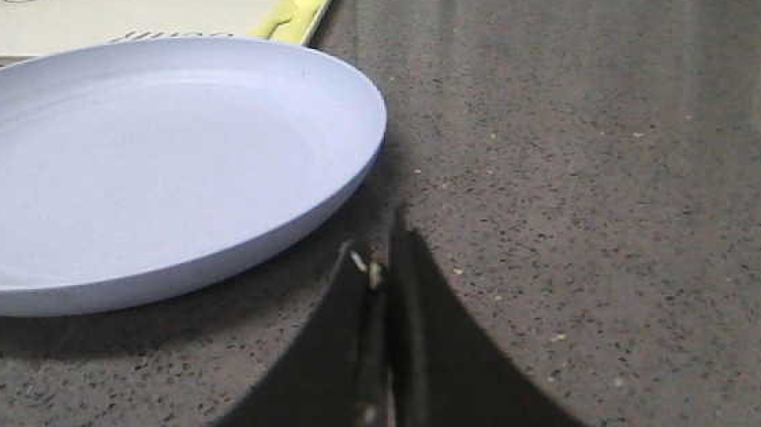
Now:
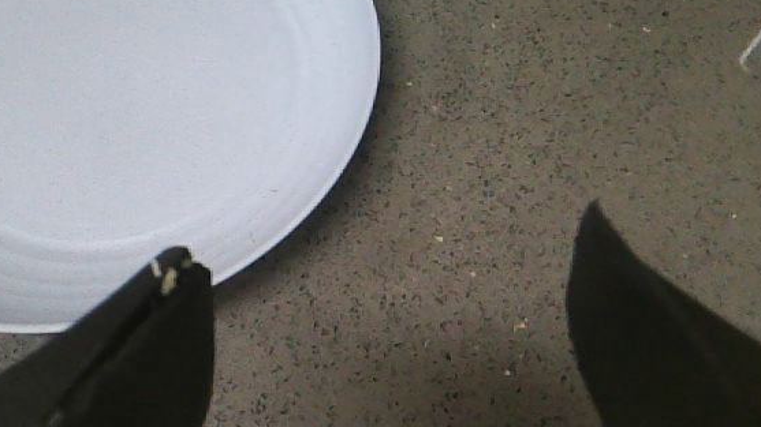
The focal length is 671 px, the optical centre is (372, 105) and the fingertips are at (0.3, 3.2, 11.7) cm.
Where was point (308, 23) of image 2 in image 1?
[321, 132]
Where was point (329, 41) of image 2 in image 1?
[341, 138]
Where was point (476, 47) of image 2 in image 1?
[478, 149]
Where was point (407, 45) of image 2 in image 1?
[414, 150]
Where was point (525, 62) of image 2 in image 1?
[527, 156]
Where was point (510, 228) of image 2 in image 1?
[533, 263]
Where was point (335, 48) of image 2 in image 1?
[346, 140]
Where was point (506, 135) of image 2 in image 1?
[517, 201]
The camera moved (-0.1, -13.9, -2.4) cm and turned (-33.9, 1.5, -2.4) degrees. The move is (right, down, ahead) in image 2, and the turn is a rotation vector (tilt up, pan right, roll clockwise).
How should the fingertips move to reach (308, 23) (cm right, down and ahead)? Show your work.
In image 1: (321, 132)
Lens distortion: small
With the camera's turn undone = (321, 132) rotated by (33.9, -1.5, 2.4) degrees = (301, -311)
Disparity in y = -311 - 23 = -334 px
Pixels from centre = -311 - 105 = -416 px
Depth = (focal length · move down - pixels from centre · move ahead) / disparity = (671 · (-13.9) - (-416) · (-2.4)) / (-334) = (-9326.9 - 998.4) / (-334) = -10325.3 / (-334) = 30.9 cm
Right of the camera = (x - centre x) · depth / focal length = (308 - 372) · 30.9 / 671 = -2.9 cm
Down from the camera = (y - centre y) · depth / focal length = (23 - 105) · 30.9 / 671 = -3.8 cm
Offset = (right, down, depth) - fingertips = (-2.9, -3.8, 30.9) - (0.3, 3.2, 11.7) = (-3.2, -7.0, 19.2) cm
Between the fingers? no
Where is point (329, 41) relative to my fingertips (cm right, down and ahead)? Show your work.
In image 1: (341, 138)
Lens distortion: small
With the camera's turn undone = (341, 138) rotated by (33.9, -1.5, 2.4) degrees = (324, -302)
Disparity in y = -302 - 41 = -343 px
Pixels from centre = -302 - 105 = -407 px
Depth = (focal length · move down - pixels from centre · move ahead) / disparity = (671 · (-13.9) - (-407) · (-2.4)) / (-343) = (-9326.9 - 976.8) / (-343) = -10303.7 / (-343) = 30.0 cm
Right of the camera = (x - centre x) · depth / focal length = (329 - 372) · 30.0 / 671 = -1.9 cm
Down from the camera = (y - centre y) · depth / focal length = (41 - 105) · 30.0 / 671 = -2.9 cm
Offset = (right, down, depth) - fingertips = (-1.9, -2.9, 30.0) - (0.3, 3.2, 11.7) = (-2.2, -6.1, 18.3) cm
Between the fingers? no
